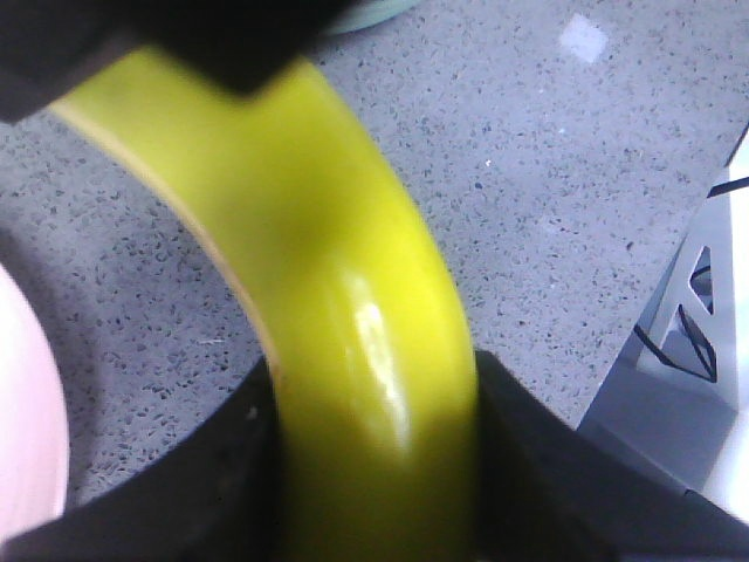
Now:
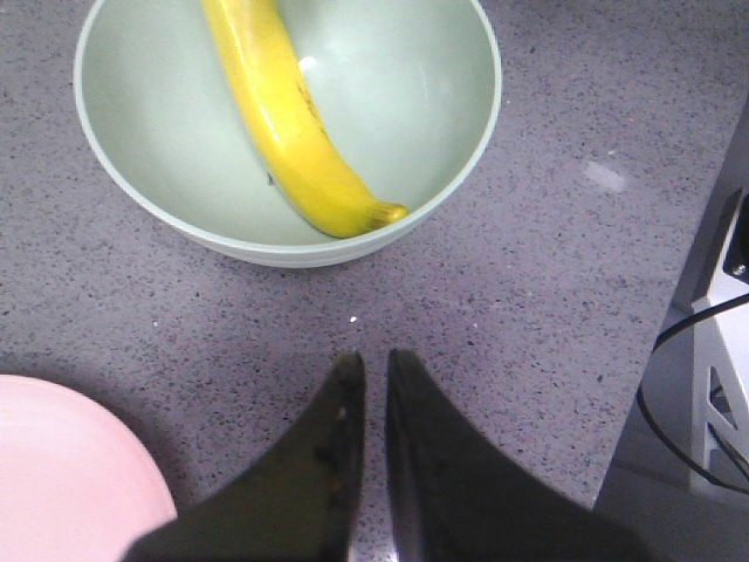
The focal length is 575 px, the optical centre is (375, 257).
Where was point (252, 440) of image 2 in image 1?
[179, 281]
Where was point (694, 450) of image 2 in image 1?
[655, 328]
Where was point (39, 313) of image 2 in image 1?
out of view
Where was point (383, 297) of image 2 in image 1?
[371, 111]
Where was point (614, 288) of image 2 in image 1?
[664, 136]
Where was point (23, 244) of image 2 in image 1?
out of view
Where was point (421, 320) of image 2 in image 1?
[420, 148]
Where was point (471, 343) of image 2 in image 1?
[479, 186]
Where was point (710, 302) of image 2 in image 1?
[730, 174]
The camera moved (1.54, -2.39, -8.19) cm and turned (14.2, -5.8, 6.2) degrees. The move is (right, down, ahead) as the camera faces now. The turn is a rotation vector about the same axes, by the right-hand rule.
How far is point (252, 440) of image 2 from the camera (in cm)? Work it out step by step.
Match in image 1: (179, 281)
Lens distortion: small
Corrected for the turn = (179, 281) rotated by (-14.2, 5.8, -6.2) degrees = (246, 444)
Parallax in x = 246 − 252 = -6 px, too small to triangulate
Depth ≈ 29.5 cm
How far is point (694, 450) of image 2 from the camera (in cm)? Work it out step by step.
Match in image 1: (655, 328)
Lens distortion: small
Corrected for the turn = (655, 328) rotated by (-14.2, 5.8, -6.2) degrees = (766, 450)
Parallax in x = 766 − 694 = 72 px
Pixels from centre = 766 − 375 = 391 px
Depth = (focal length × move right − pixels from centre × move ahead) / parallax = (575 × 1.54 − 391 × (-8.19)) / 72 = (885.5 − (-3202.29)) / 72 = 4087.79 / 72 = 56.8 cm
